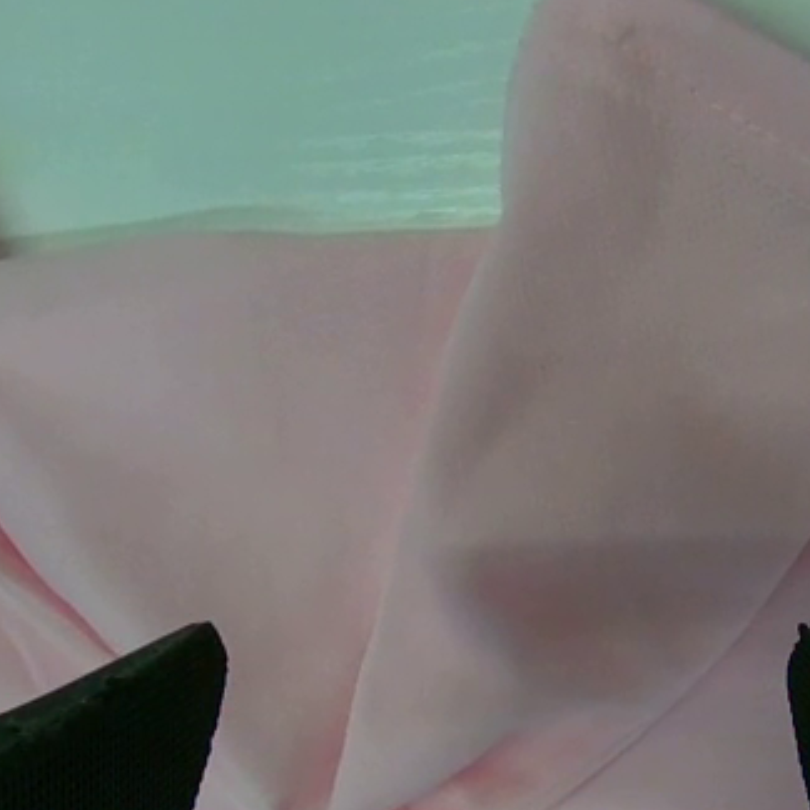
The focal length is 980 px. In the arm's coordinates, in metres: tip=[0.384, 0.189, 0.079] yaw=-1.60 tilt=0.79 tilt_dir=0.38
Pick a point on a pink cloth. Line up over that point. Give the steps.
Pink cloth: pixel (504, 497)
Going straight down, the gripper lands at: (625, 574)
Offset right in the picture ~ -0.023 m
Offset up in the picture ~ 0.015 m
Picture right, in the arm's axes = (cos(yaw), sin(yaw)) = (cos(-1.60), sin(-1.60)) = (-0.029, -1.000)
Picture up, in the arm's axes = (-sin(yaw), cos(yaw)) = (1.000, -0.029)
Move = offset right * picture right + offset up * picture up = -0.023 * (-0.029, -1.000) + 0.015 * (1.000, -0.029) = (0.016, 0.023) m
Target = tip + move = (0.384, 0.189) + (0.016, 0.023) = (0.400, 0.212) m
Length of the move = sqrt(0.016**2 + 0.023**2) = 0.028 m
Lined up before moving (within 0.02 m)? 0.028 >= 0.02, so no
